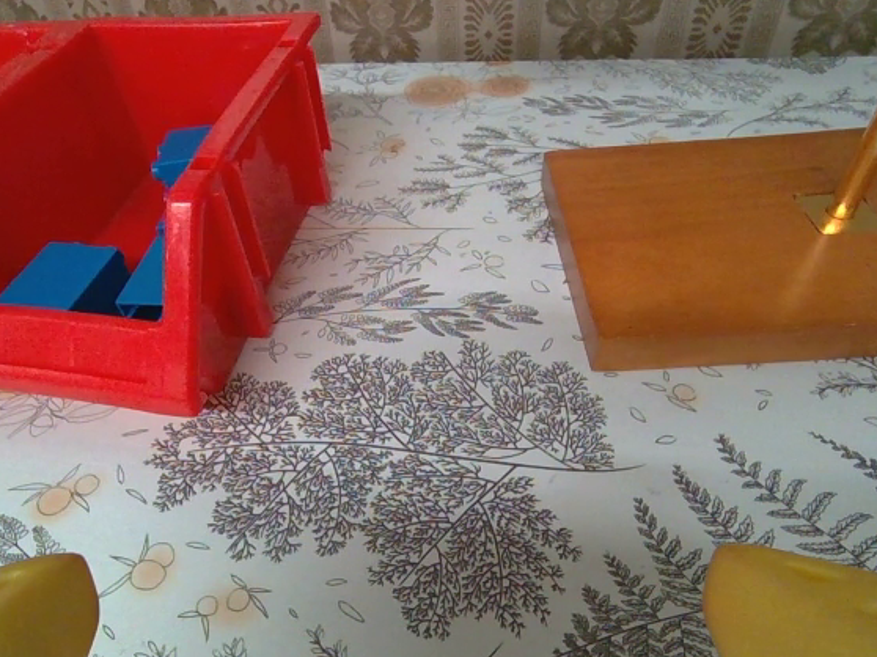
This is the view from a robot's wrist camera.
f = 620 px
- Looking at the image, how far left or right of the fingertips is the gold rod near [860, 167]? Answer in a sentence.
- The lateral shift required before the jaws line up with the gold rod near [860, 167] is 17.1 centimetres to the right.
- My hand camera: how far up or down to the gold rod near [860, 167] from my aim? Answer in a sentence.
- The TCP, moving up or down in the tool frame to center on the gold rod near [860, 167], needs to go 3.7 centimetres up.
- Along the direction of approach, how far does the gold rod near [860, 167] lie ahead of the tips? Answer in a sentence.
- Along where the gripper points, the separation between its tips and the gold rod near [860, 167] is 15.8 centimetres.
